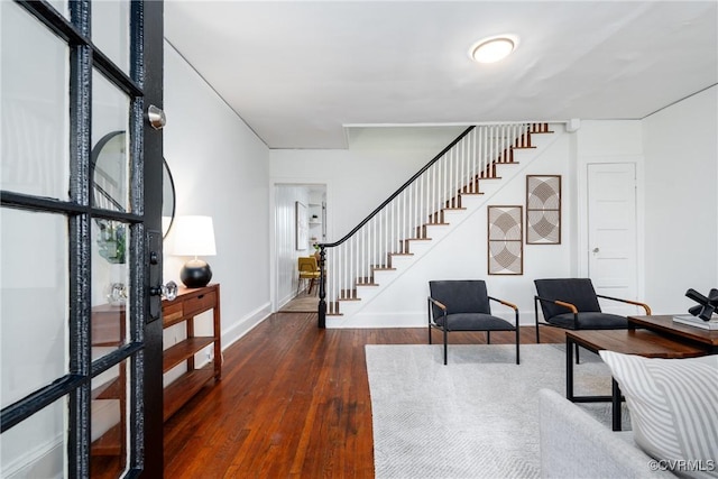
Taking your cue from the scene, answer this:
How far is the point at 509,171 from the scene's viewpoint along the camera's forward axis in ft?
15.4

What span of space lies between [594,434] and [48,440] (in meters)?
1.36

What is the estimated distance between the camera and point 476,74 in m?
3.10

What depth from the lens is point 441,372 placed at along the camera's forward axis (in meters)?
2.91

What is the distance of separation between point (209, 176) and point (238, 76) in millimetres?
992

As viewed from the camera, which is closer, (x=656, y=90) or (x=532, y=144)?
(x=656, y=90)

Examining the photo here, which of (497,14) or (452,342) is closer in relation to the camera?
(497,14)

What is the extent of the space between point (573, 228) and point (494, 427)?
3.60 metres

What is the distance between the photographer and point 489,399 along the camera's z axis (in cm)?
240

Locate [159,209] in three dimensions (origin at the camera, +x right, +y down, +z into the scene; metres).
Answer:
(-0.65, -0.10, 1.07)

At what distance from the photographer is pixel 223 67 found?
2.93m

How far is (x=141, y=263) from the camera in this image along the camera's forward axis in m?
0.95

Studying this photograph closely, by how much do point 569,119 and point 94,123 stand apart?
5194 mm

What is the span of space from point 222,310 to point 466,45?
11.1ft

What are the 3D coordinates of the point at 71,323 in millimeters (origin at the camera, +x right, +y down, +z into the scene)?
(-604, 177, 682)

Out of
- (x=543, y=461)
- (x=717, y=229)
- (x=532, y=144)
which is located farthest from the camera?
(x=532, y=144)

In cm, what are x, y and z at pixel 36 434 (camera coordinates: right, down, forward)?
(-67, 41, 68)

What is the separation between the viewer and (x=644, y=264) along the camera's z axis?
4.38m

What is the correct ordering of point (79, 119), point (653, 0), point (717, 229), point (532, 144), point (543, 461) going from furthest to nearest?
point (532, 144) > point (717, 229) > point (653, 0) > point (543, 461) > point (79, 119)

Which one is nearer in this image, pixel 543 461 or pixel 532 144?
pixel 543 461

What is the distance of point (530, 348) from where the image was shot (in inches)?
141

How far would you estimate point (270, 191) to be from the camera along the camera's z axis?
541cm

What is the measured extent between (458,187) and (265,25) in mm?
3573
